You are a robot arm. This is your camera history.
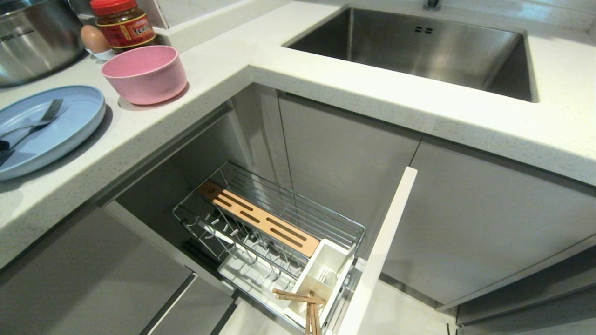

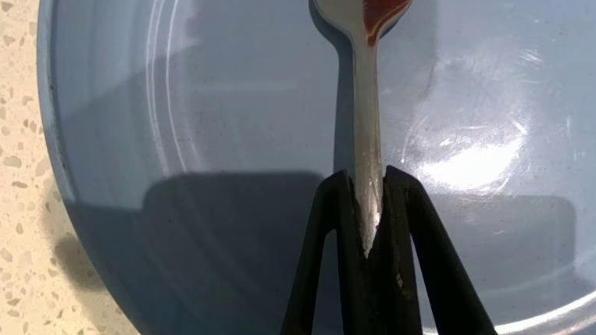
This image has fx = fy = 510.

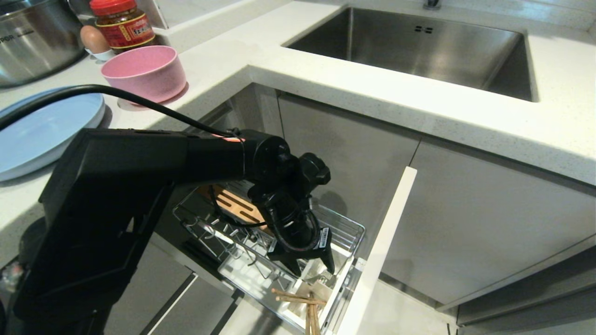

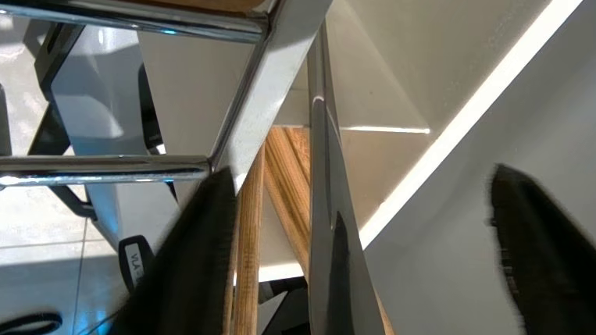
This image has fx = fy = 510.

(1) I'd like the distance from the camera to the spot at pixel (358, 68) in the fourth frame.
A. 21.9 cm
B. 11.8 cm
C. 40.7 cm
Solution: A
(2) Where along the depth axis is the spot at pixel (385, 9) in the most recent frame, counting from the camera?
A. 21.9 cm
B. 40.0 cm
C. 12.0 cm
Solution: A
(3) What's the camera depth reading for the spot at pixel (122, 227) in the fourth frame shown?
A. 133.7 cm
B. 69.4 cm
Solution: B
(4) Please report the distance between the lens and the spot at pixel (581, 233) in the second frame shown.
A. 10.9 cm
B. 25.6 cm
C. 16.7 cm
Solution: C
